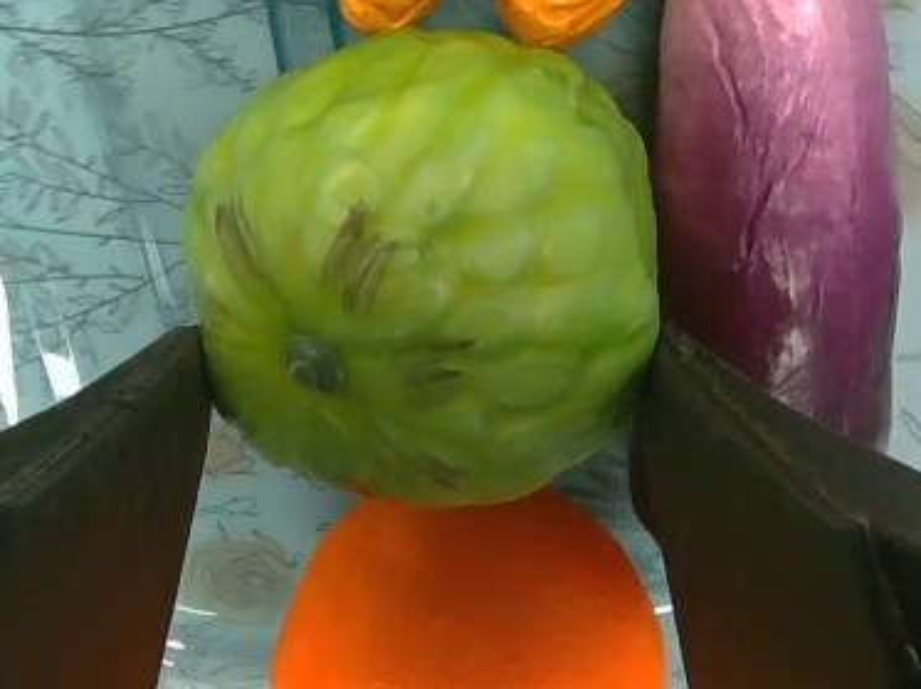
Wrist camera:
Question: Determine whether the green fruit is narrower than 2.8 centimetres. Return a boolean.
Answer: False

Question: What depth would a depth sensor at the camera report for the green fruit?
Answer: 12 centimetres

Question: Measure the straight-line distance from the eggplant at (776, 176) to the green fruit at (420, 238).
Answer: 6 centimetres

